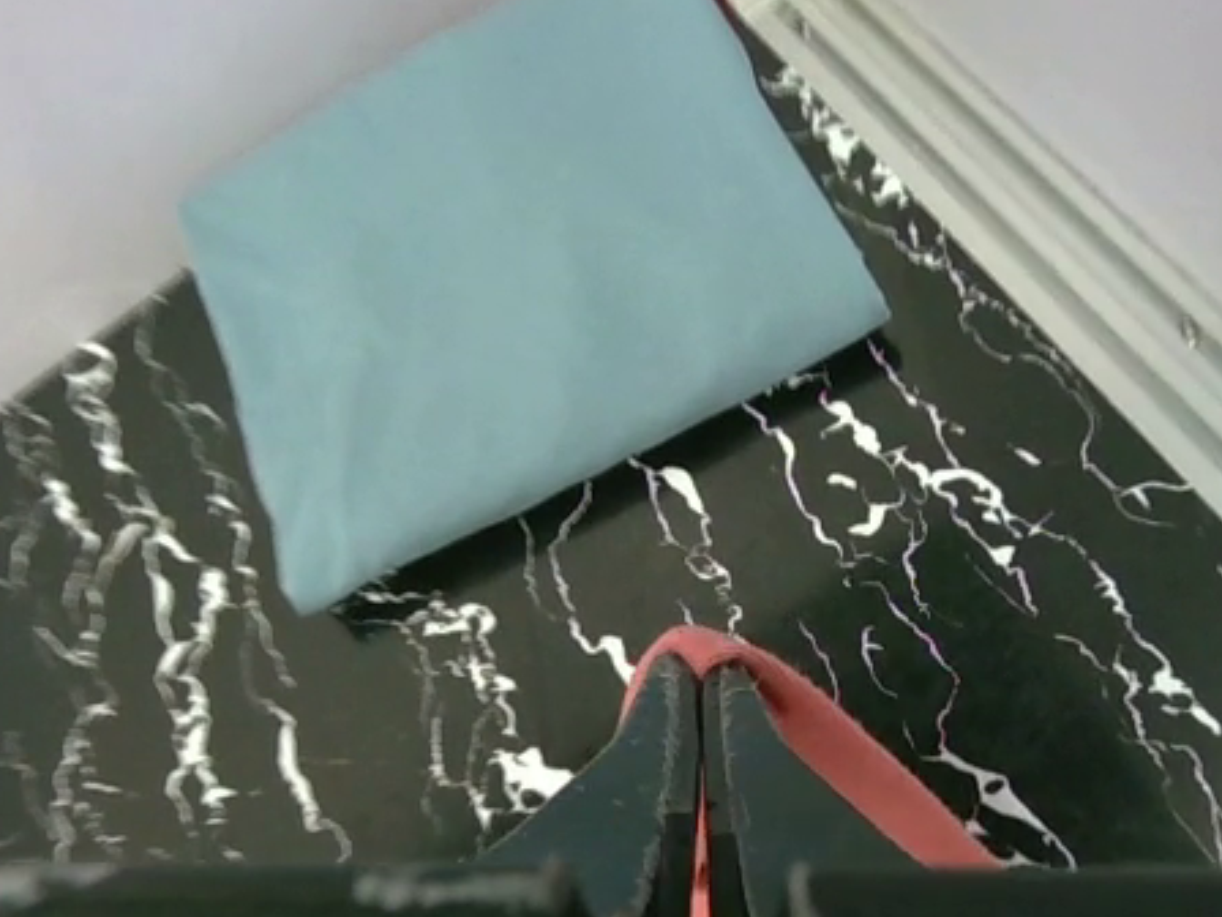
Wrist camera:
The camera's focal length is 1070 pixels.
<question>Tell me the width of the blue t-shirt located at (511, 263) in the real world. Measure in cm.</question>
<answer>26</answer>
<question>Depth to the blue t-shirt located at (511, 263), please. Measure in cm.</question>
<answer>44</answer>
